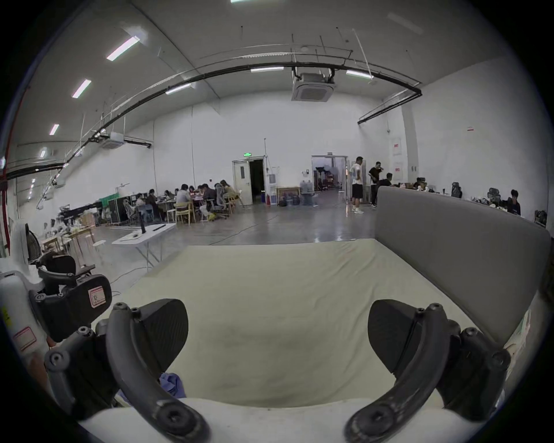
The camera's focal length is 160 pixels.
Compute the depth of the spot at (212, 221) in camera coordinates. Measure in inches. 186.5 in
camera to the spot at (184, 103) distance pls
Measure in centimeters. 573.7 cm
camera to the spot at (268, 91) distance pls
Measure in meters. 6.001 m
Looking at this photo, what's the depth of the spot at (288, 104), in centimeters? 619.3 cm
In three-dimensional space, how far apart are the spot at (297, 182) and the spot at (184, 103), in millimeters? 6838 mm
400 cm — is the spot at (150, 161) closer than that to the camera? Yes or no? no
